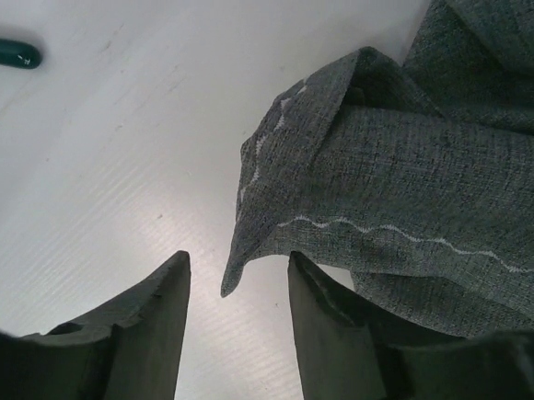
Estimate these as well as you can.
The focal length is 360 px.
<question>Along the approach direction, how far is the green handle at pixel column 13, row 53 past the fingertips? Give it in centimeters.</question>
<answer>13.1cm forward.</answer>
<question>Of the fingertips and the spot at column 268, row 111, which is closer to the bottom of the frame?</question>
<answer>The fingertips are nearer the bottom of the frame than the spot at column 268, row 111.</answer>
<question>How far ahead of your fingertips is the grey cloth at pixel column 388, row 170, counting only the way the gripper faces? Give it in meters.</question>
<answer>0.020m forward.</answer>
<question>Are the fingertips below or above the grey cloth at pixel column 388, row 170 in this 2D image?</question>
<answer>In the 2D image, the fingertips are below the grey cloth at pixel column 388, row 170.</answer>
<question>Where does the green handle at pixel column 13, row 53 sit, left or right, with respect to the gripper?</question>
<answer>That's left.</answer>
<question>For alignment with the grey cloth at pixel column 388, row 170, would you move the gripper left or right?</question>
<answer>Right, as far as I can tell.</answer>
